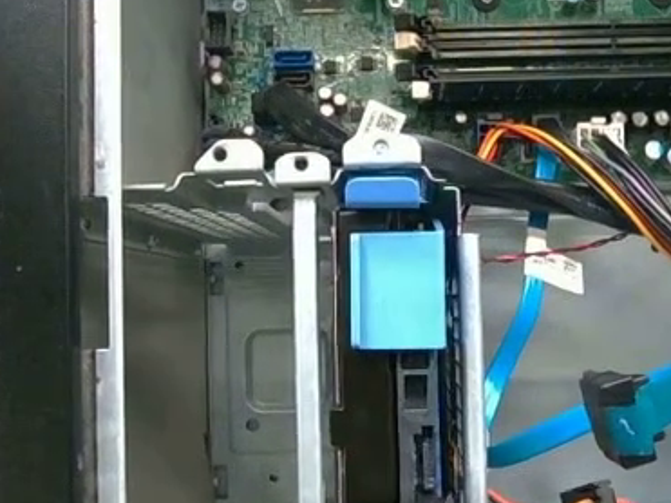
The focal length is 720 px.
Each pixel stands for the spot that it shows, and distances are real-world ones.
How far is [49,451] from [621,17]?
0.271 meters

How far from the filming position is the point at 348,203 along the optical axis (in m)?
0.158

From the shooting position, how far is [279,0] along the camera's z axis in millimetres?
310

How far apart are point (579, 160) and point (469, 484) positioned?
0.430 ft

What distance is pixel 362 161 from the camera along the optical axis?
16.1cm

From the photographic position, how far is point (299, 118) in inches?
9.87

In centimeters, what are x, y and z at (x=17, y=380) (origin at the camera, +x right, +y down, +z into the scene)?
(-6.4, 2.6, 14.9)

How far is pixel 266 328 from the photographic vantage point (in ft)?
1.044

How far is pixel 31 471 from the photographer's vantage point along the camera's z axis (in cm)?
14.8

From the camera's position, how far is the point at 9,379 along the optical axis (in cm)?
14.9

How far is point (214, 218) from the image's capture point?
9.27 inches

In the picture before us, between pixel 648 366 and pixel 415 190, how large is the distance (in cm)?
20.2

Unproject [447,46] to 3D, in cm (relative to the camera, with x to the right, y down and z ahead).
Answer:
(4.6, -8.4, 29.4)

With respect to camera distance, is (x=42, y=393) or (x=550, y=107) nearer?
(x=42, y=393)

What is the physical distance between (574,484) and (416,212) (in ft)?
0.640

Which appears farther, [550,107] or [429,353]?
[550,107]
